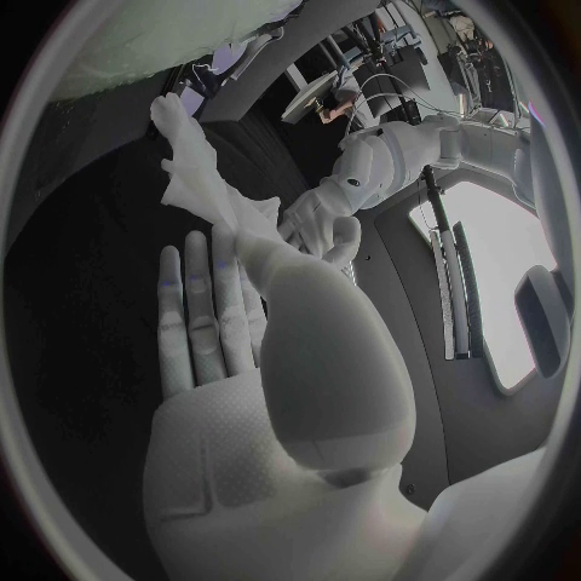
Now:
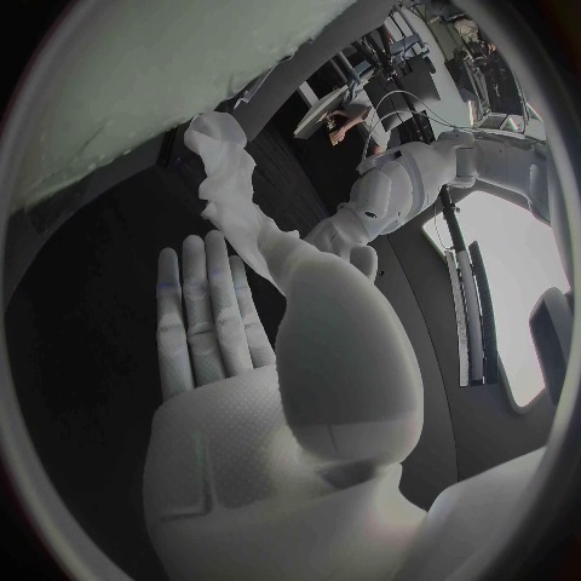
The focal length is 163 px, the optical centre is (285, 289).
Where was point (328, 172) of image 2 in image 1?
[315, 157]
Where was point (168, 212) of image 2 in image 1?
[154, 193]
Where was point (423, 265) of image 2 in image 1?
[408, 250]
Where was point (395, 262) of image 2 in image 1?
[381, 246]
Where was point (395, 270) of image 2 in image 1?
[380, 254]
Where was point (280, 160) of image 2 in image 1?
[266, 144]
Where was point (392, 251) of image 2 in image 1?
[377, 234]
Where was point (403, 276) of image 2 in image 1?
[389, 260]
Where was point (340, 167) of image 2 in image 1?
[327, 152]
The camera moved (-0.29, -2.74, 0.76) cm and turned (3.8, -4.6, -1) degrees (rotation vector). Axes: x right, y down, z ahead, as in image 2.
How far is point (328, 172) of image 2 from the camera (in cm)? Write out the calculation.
Same point in image 1: (315, 157)
Lens distortion: too large to triangulate
Depth by eye ≈ 231.9 cm
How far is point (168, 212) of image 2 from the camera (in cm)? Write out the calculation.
Same point in image 1: (154, 193)
Lens distortion: too large to triangulate
Depth by eye ≈ 45.9 cm
